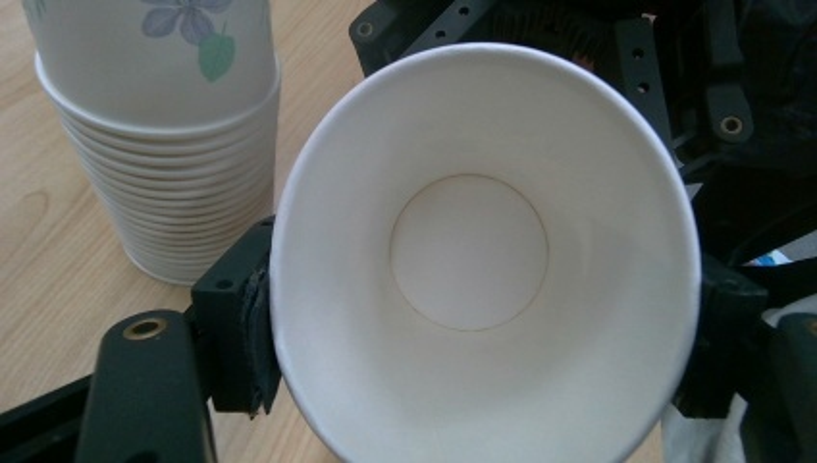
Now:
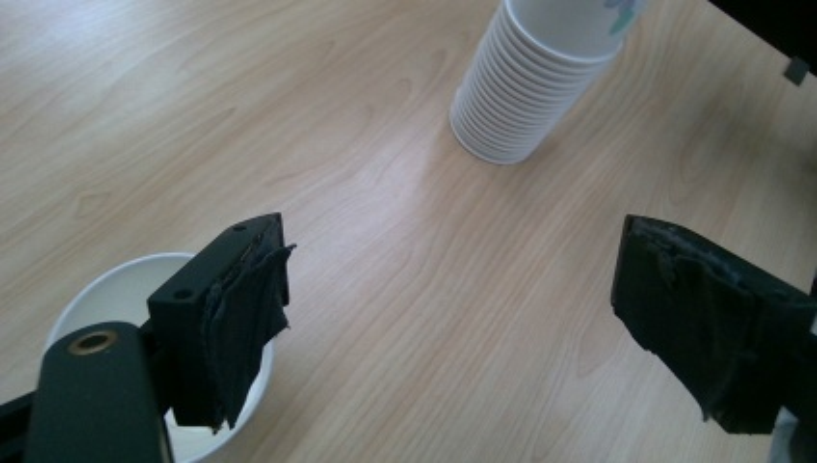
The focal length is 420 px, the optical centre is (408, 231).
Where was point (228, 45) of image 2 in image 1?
out of view
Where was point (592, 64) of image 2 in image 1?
[226, 129]
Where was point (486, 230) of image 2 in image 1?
hidden
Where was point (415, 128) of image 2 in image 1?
[53, 270]
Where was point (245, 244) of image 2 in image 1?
on the gripper
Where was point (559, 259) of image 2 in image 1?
hidden
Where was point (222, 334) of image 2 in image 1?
on the gripper
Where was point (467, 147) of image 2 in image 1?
[151, 275]
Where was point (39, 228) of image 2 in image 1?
out of view
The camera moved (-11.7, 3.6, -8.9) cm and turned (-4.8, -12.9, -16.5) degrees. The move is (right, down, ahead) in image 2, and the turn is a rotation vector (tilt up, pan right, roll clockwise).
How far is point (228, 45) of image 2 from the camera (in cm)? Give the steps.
In image 1: out of view, so can't triangulate
Estimated depth ~ 30.0 cm
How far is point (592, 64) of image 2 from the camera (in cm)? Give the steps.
In image 1: (226, 129)
Lens distortion: small
With the camera's turn undone = (226, 129) rotated by (4.8, 12.9, 16.5) degrees = (365, 65)
Shift in x = 365 - 592 = -227 px
Pixels from centre = 365 - 408 = -43 px
Depth = (focal length * move right - pixels from centre * move ahead) / shift = (420 * (-11.7) - (-43) * (-8.9)) / (-227) = (-4914 - 382.7) / (-227) = -5296.7 / (-227) = 23.3 cm
